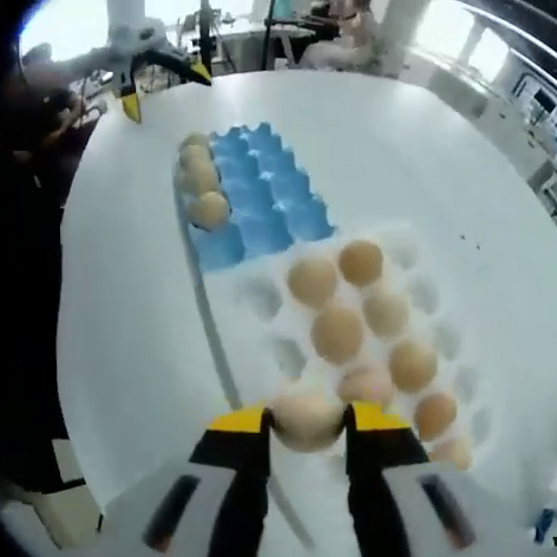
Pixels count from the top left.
Before I do anything, I need to know how wide the beige oval egg seen at <338, 328> is. No need to be exact.
Probably around 0.04 meters.
Tell me how far into the scene the blue egg tray seen at <277, 211> sits, measured from the camera. No need to be exact.
Approximately 0.24 meters.
Work out whether the beige oval egg seen at <338, 328> or the delivered egg seen at <307, 420> is the more distant one.
The beige oval egg is the farther one.
